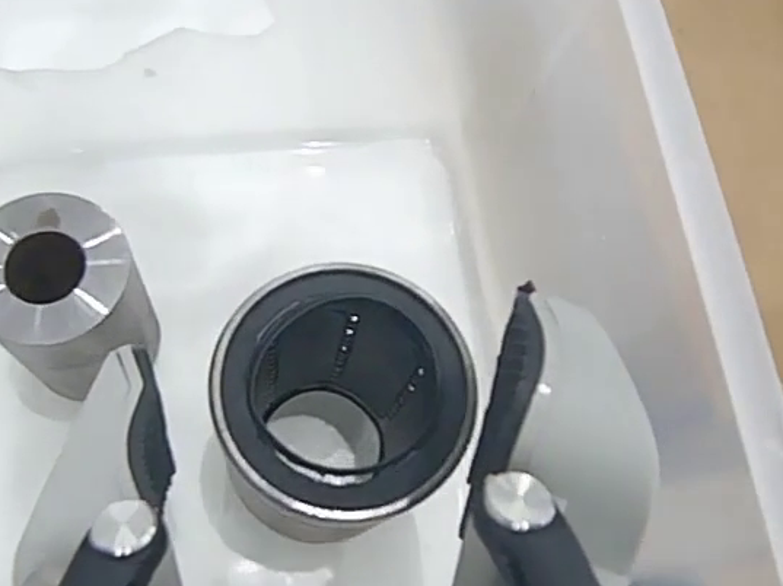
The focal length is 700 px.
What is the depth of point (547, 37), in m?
0.164
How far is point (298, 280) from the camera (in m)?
0.140
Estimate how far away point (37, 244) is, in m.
0.159
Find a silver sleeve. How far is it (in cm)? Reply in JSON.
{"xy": [48, 309], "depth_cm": 15.4}
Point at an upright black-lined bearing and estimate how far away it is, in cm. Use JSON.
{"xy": [344, 407], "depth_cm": 18.9}
